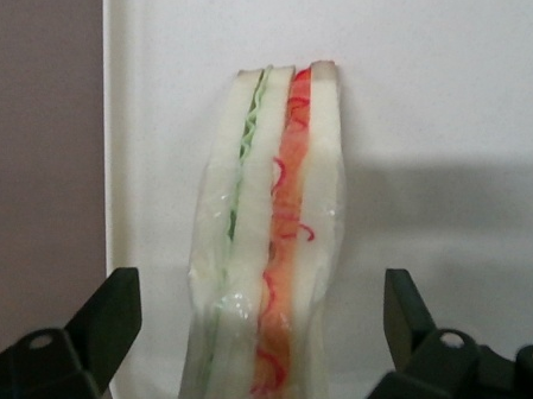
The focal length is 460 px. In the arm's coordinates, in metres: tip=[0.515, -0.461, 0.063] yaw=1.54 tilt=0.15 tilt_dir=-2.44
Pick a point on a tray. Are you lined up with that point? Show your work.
Tray: pixel (495, 18)
Spot straight below the gripper: (265, 279)
Offset right in the picture ~ 0.096 m
Offset up in the picture ~ 0.100 m
Picture right, in the arm's axes = (cos(yaw), sin(yaw)) = (cos(1.54), sin(1.54)) = (0.031, 1.000)
Picture up, in the arm's axes = (-sin(yaw), cos(yaw)) = (-1.000, 0.031)
Move = offset right * picture right + offset up * picture up = 0.096 * (0.031, 1.000) + 0.100 * (-1.000, 0.031) = (-0.097, 0.099) m
Target = tip + move = (0.515, -0.461) + (-0.097, 0.099) = (0.418, -0.362) m
Distance to move = sqrt((-0.097)**2 + 0.099**2) = 0.139 m
Lined up (within 0.02 m)? 0.139 >= 0.02, so no
